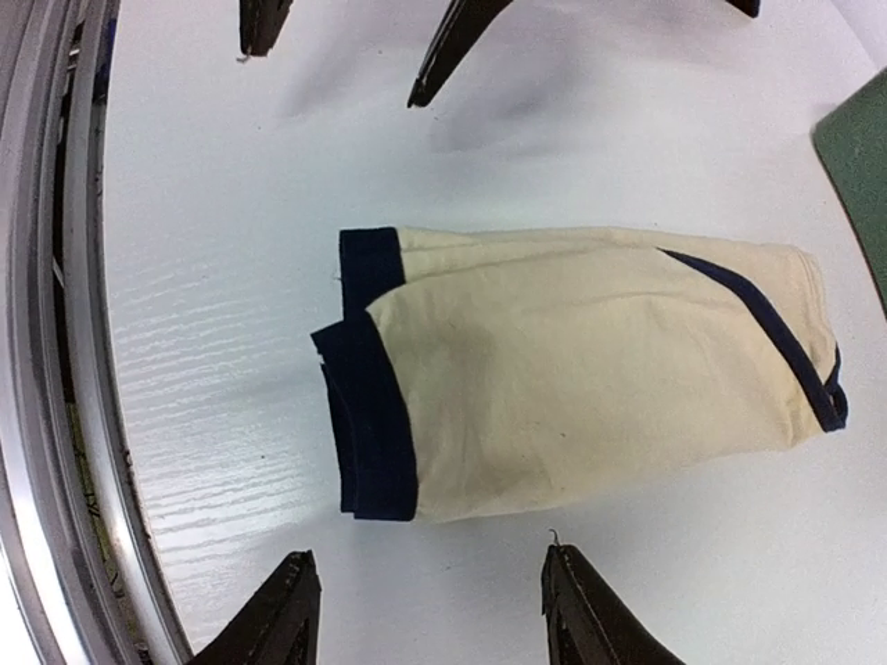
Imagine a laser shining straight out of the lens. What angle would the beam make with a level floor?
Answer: 72 degrees.
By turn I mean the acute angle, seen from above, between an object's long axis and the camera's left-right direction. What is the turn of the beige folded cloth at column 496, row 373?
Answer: 5 degrees.
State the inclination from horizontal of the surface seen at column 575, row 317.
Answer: 4 degrees.
